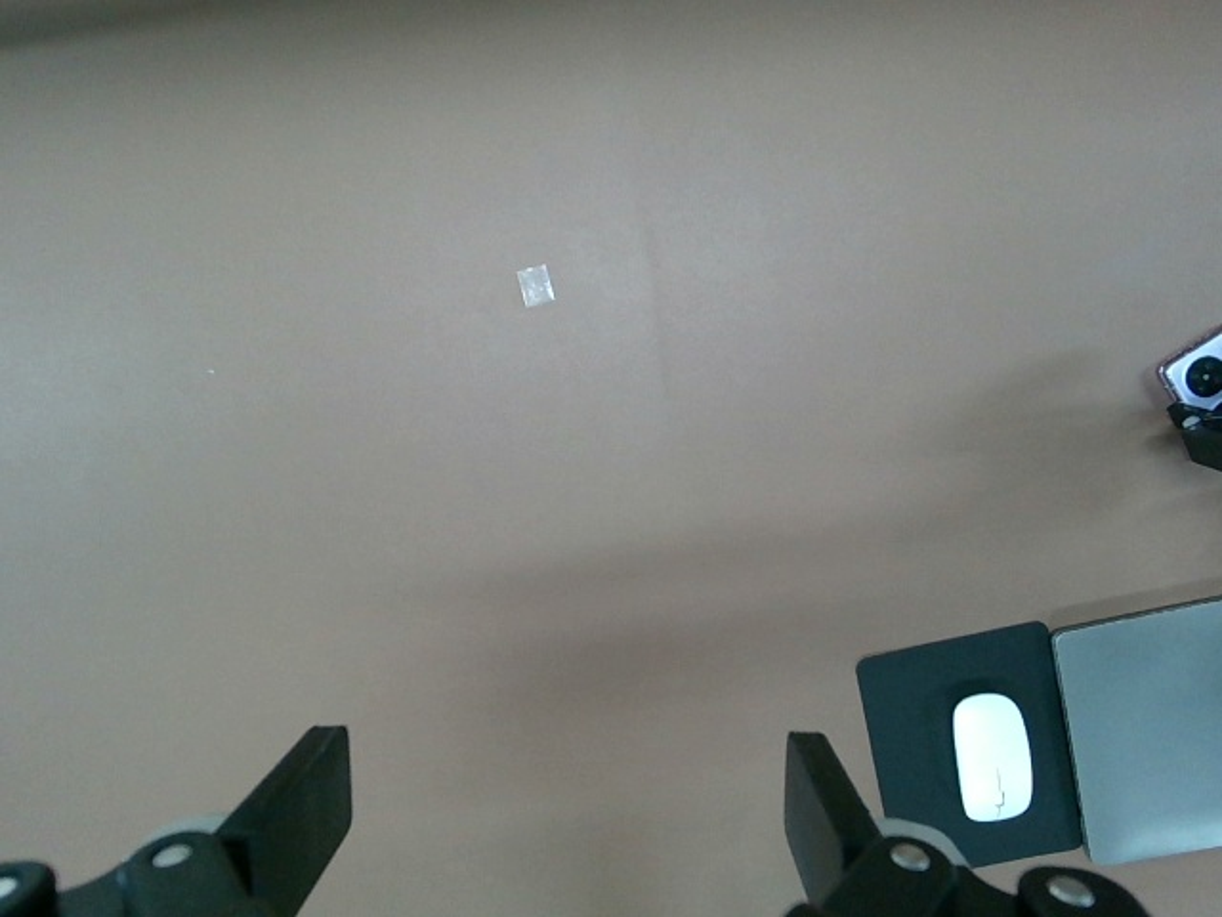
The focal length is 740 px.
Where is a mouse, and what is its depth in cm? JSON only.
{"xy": [993, 755], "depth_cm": 61.7}
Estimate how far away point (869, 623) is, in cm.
62.0
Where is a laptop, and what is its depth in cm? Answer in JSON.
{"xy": [1146, 726], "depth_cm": 61.6}
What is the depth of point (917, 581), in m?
0.615
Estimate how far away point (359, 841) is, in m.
0.654
